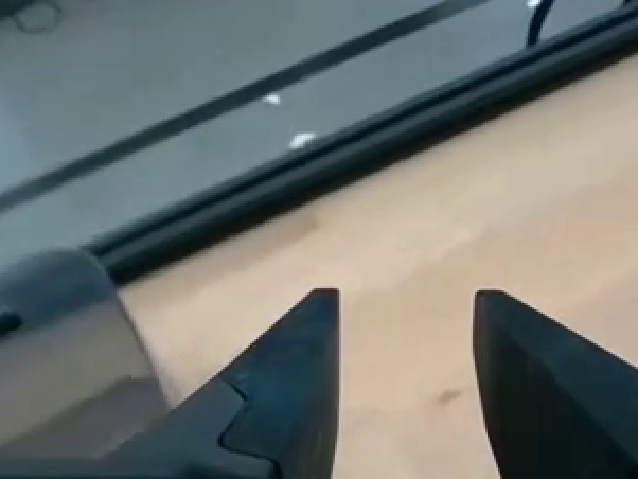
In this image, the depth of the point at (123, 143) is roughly 172.8cm.
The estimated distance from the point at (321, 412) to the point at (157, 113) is 177.1cm.
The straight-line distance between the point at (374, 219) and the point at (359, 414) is 10.0cm.
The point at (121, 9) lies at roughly 210.7cm from the camera.
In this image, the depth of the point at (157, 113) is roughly 177.1cm.
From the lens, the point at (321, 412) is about 8.5cm away.
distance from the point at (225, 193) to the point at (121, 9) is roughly 197.4cm
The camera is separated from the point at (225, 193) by 34.4cm.
